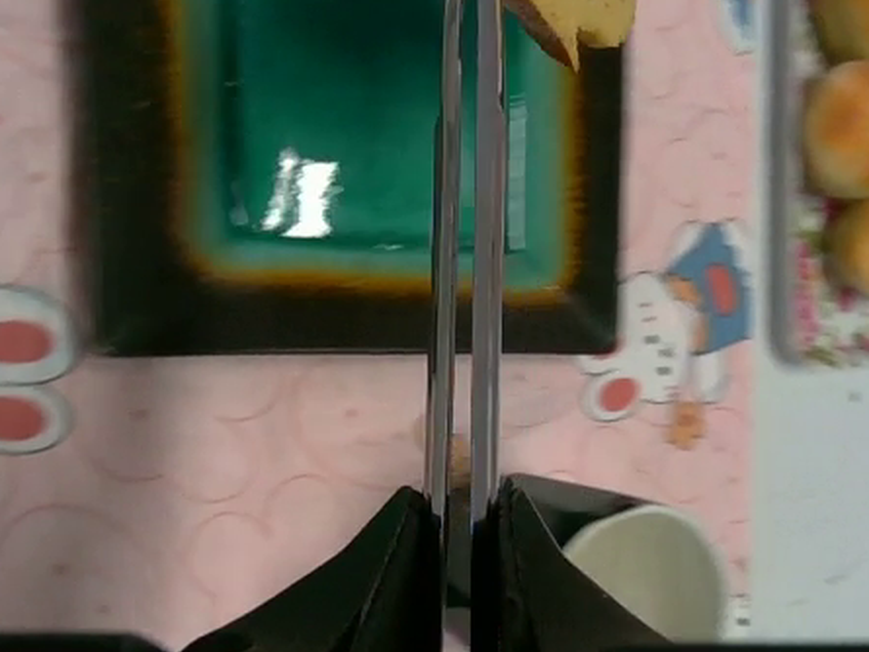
Which sits nearest the claw tips: the doughnut at x=856, y=122 or the green plate at x=262, y=73? -> green plate
